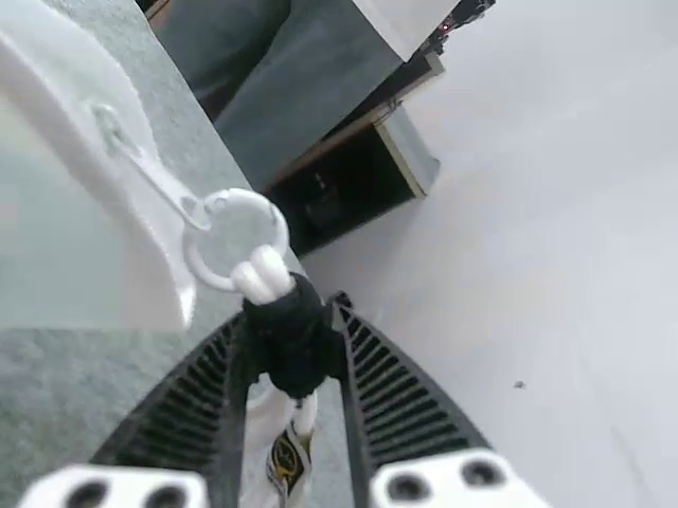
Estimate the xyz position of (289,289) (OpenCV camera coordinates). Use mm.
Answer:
(-12, 11, 129)

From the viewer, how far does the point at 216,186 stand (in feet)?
1.54

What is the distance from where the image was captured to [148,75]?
46.1 centimetres

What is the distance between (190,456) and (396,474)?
3.6cm

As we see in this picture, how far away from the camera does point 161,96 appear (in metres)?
0.46

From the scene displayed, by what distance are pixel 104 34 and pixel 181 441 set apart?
0.45 meters

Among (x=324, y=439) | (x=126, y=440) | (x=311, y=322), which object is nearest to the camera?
(x=126, y=440)

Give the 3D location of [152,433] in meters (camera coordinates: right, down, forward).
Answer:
(-0.033, 0.034, 0.087)

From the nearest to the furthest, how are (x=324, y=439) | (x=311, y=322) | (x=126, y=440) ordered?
1. (x=126, y=440)
2. (x=311, y=322)
3. (x=324, y=439)

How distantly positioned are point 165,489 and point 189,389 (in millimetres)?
28

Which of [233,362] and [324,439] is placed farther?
[324,439]

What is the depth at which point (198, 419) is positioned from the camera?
93mm

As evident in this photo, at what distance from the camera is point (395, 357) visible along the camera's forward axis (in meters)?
0.11

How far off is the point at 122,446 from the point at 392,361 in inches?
2.26

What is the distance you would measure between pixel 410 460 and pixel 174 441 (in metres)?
0.04

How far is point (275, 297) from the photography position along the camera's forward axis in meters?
0.13

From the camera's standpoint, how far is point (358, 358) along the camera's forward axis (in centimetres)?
11.3

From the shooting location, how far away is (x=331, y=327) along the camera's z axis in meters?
0.12

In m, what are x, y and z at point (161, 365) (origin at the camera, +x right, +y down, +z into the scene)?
(-0.115, 0.079, 0.324)

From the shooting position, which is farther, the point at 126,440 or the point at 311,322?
the point at 311,322

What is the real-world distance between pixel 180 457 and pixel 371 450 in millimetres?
34

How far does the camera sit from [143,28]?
491 mm
